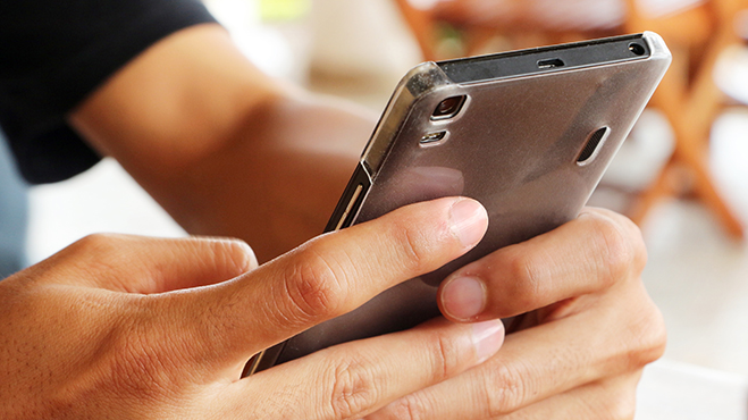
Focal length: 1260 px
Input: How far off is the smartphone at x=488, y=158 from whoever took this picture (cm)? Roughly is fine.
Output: ~33 cm
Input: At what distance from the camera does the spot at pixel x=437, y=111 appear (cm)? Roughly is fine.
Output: ~31 cm
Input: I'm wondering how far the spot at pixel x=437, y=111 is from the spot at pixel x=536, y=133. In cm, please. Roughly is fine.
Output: ~4 cm
